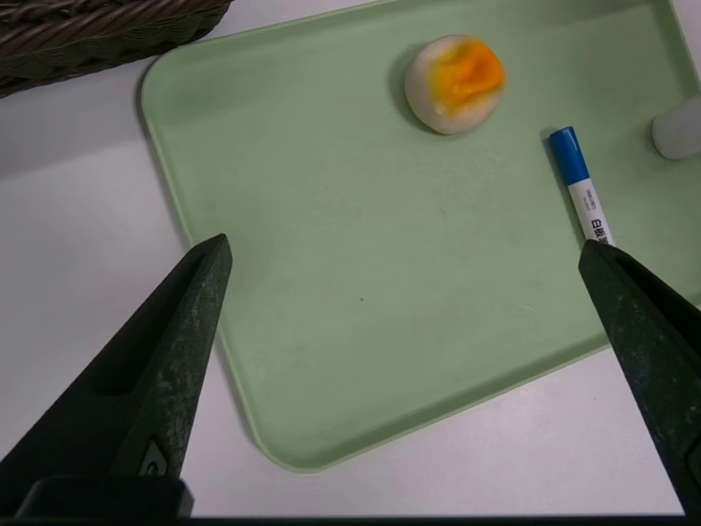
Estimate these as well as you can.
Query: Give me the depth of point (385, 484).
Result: 293 millimetres
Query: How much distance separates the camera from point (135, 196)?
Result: 290 millimetres
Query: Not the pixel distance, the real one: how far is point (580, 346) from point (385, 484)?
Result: 161 millimetres
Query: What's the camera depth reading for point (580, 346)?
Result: 317 millimetres
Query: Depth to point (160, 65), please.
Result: 292 millimetres
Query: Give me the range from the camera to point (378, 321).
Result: 301 millimetres
